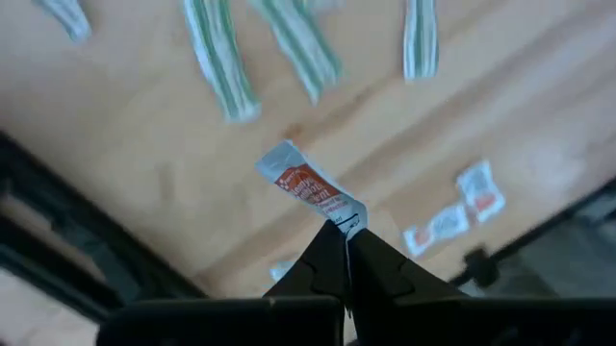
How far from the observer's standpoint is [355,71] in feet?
0.749

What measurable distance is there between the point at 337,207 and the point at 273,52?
0.153m

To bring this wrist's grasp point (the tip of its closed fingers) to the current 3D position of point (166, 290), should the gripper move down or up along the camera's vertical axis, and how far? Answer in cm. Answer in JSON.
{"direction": "down", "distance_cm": 7.6}

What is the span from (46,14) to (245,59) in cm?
11.7

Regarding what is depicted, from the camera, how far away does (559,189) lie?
1.014 feet

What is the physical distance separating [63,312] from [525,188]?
437 mm

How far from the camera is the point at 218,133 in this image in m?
0.229

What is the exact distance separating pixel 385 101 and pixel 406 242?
0.141m

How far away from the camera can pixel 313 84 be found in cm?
22.5

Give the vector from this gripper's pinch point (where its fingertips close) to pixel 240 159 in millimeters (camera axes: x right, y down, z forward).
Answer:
(-64, -32, 130)

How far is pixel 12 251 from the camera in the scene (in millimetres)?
229

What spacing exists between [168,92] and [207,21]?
0.054 m

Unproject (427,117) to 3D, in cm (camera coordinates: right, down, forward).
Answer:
(9.6, -4.8, 25.4)

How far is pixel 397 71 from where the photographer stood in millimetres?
234

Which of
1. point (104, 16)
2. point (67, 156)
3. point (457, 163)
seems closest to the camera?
point (104, 16)

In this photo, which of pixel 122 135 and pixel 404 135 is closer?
pixel 122 135

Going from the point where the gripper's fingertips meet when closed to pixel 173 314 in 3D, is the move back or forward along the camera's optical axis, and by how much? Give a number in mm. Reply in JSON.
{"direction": "back", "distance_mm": 75}

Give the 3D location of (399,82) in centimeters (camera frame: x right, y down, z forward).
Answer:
(6.8, -7.2, 23.7)

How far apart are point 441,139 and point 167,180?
0.734 ft

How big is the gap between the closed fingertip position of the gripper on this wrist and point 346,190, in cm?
15.9

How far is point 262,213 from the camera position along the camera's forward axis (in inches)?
10.32

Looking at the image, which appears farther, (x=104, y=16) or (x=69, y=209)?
(x=69, y=209)

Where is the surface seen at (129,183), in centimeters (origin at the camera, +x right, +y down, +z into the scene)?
(-13.6, 0.5, 23.2)

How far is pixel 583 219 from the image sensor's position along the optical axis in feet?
1.062

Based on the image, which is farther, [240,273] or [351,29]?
[240,273]

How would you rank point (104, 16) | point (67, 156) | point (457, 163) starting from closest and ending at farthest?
1. point (104, 16)
2. point (67, 156)
3. point (457, 163)

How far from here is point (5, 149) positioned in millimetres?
206
